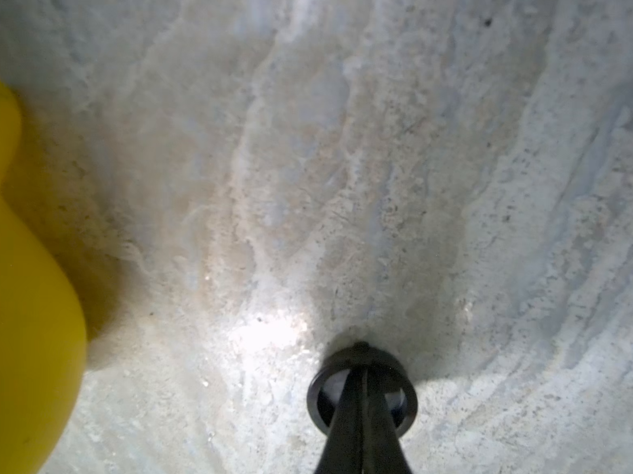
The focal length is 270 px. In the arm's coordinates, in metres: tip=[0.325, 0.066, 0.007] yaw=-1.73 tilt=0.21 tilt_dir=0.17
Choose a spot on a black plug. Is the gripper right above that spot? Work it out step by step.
Black plug: at (322, 396)
Spot straight below the gripper: (359, 373)
Error right in the image ≈ -0.013 m
Error up in the image ≈ -0.005 m
Image right, in the arm's axes = (cos(yaw), sin(yaw)) = (cos(-1.73), sin(-1.73)) = (-0.159, -0.987)
Image up, in the arm's axes = (-sin(yaw), cos(yaw)) = (0.987, -0.159)
Move = error right × image right + error up × image up = -0.013 × (-0.159, -0.987) + (-0.005) × (0.987, -0.159) = (-0.003, 0.014) m
New position = tip + move = (0.325, 0.066) + (-0.003, 0.014) = (0.322, 0.080) m
Distance to move = √((-0.003)² + 0.014²) = 0.014 m
Lined up (within 0.02 m)? 0.014 < 0.02, so yes
